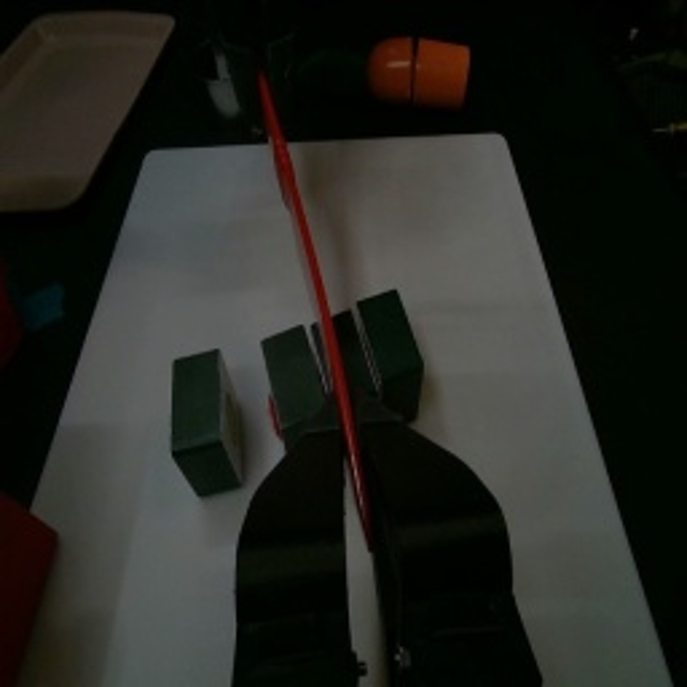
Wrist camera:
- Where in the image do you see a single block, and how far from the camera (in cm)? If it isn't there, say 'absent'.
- [199, 419], 16 centimeters
